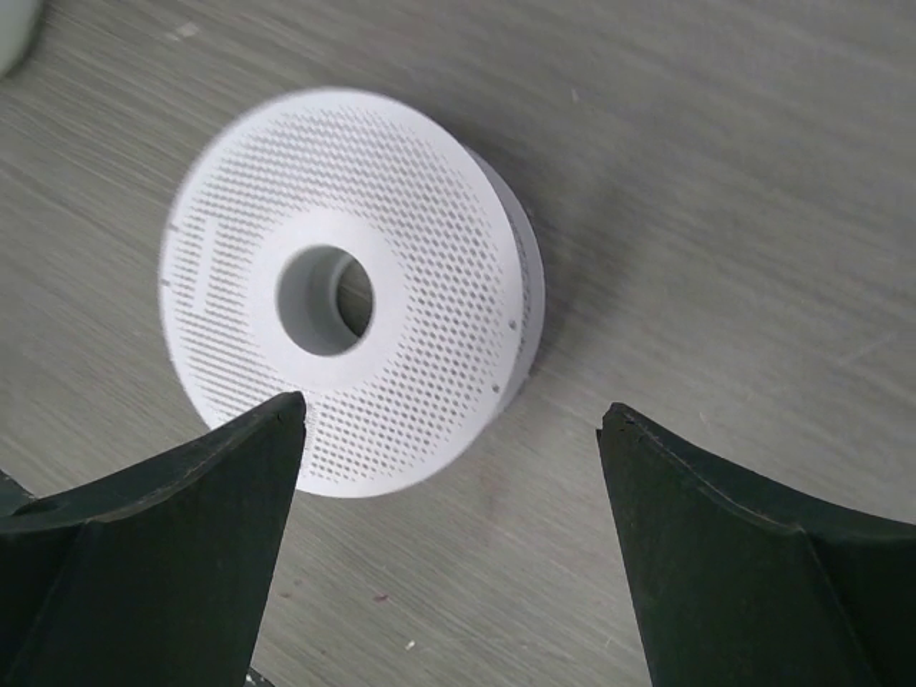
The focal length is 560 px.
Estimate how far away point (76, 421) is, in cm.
42.1
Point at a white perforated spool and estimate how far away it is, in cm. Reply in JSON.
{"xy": [319, 175], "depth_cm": 26.7}
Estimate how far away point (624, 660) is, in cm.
32.0
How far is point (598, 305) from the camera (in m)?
0.301
